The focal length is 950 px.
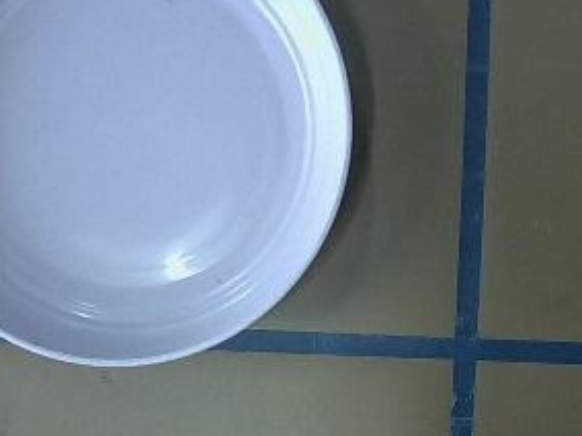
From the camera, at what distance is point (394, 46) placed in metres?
0.412

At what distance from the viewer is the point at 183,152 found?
423 millimetres

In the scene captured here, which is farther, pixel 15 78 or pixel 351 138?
pixel 15 78

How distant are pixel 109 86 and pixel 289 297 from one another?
0.396ft

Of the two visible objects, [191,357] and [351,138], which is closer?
[351,138]

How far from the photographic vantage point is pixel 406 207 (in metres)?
0.411

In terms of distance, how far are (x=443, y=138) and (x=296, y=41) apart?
0.075 m

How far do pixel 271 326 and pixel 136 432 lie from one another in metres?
0.078

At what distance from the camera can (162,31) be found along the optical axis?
42.3 centimetres

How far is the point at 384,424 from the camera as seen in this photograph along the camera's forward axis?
413 mm

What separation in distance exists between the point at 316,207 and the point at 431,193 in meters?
0.052

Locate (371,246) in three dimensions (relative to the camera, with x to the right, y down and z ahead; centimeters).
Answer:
(3.5, 1.3, 41.3)

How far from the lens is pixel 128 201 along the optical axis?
16.76 inches

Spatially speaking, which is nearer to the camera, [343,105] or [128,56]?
[343,105]

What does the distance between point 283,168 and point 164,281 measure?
0.072 metres

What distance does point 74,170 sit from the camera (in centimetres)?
42.8

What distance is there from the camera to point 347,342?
0.415 meters

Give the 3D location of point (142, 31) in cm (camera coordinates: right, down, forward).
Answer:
(-6.4, -8.0, 42.4)

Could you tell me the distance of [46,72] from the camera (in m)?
0.429

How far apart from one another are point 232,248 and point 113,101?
0.082 meters

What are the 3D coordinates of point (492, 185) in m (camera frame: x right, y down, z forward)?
(0.087, -0.014, 0.406)
